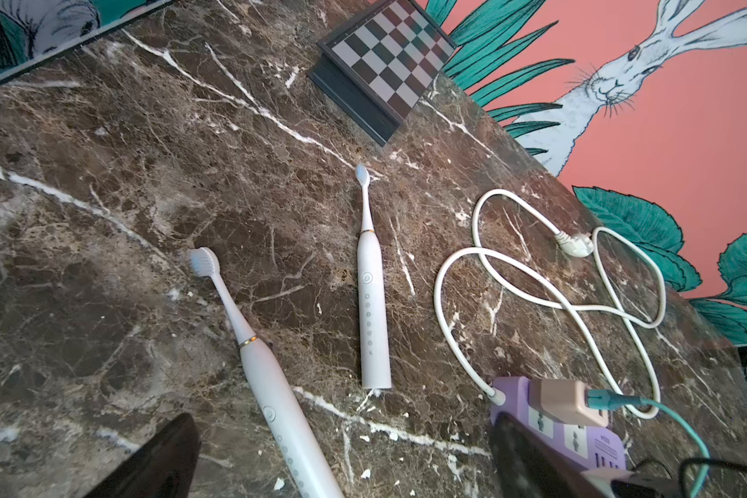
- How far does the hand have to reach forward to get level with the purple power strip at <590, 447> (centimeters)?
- The purple power strip at <590, 447>: 12.8 cm.
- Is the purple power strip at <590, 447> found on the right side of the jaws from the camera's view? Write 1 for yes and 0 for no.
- 1
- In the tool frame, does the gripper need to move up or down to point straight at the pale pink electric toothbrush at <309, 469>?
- The gripper should go down.
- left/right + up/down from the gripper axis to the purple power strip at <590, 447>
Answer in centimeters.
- Move the gripper 25.4 cm to the right and 21.0 cm down.
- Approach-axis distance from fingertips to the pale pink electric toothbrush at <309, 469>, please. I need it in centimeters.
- The pale pink electric toothbrush at <309, 469>: 5.6 cm.
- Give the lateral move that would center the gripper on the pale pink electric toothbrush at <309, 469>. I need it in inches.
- 0.8 in to the left, roughly.
